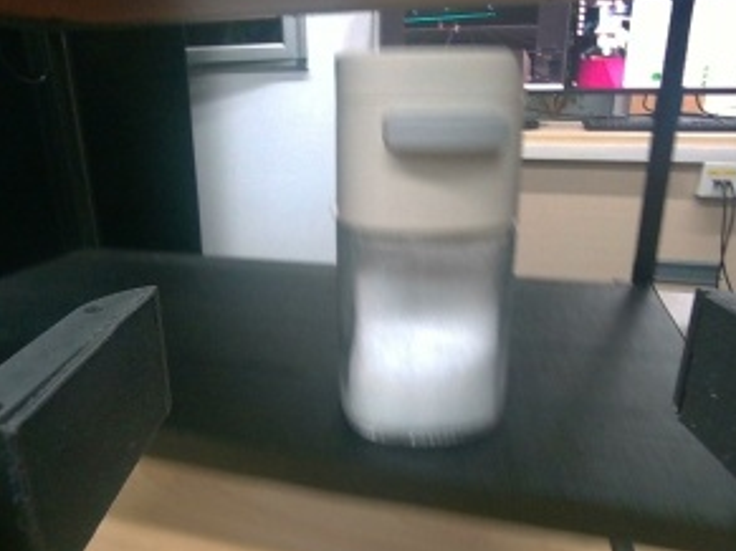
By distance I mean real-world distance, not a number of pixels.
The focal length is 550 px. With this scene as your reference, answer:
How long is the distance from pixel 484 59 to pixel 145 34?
156.1cm

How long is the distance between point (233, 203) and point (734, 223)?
1.43 metres

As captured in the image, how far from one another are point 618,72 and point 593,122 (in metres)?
0.23

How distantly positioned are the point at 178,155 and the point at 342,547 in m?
1.43

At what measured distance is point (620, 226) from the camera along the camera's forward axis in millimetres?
1481

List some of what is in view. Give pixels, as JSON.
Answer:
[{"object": "jar", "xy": [423, 243]}]

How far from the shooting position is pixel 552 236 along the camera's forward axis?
5.048 feet

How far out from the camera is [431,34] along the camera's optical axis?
1825 millimetres

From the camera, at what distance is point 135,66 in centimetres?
150.0

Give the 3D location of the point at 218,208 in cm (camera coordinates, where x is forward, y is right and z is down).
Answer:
(180.2, -48.8, -22.0)

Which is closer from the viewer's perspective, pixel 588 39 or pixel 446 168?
pixel 446 168

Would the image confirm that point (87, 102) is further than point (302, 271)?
Yes

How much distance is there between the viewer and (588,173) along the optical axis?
146.3 cm

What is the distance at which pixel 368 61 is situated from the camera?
17.0 centimetres

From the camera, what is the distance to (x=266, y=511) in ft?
1.22

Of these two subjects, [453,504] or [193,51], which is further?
[193,51]

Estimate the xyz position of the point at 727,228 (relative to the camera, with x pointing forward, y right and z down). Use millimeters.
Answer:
(1397, 922, -120)

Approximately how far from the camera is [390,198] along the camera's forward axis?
0.17 m
